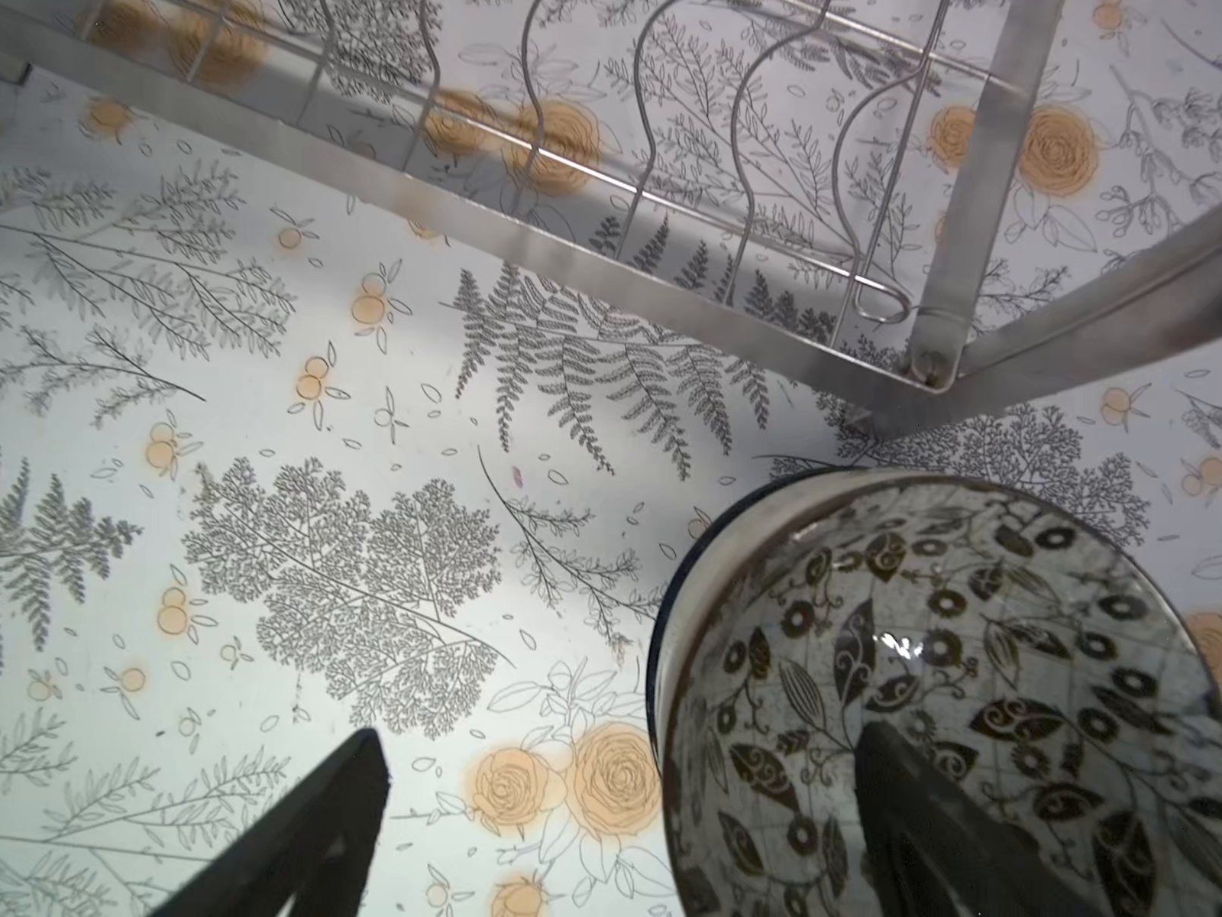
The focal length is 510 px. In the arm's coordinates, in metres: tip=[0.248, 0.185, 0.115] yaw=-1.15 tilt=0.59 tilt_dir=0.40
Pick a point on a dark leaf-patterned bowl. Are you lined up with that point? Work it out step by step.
Dark leaf-patterned bowl: pixel (947, 675)
Spot straight below the gripper: (614, 639)
Gap right in the image ≈ 0.092 m
Gap up in the image ≈ 0.003 m
Image right, in the arm's axes = (cos(yaw), sin(yaw)) = (cos(-1.15), sin(-1.15)) = (0.408, -0.913)
Image up, in the arm's axes = (-sin(yaw), cos(yaw)) = (0.913, 0.408)
Move = gap right × image right + gap up × image up = 0.092 × (0.408, -0.913) + 0.003 × (0.913, 0.408) = (0.040, -0.083) m
Goal = tip + move = (0.248, 0.185) + (0.040, -0.083) = (0.288, 0.102) m
Distance to move = √(0.040² + (-0.083)²) = 0.092 m
Lined up (within 0.02 m)? 0.092 ≥ 0.02, so no
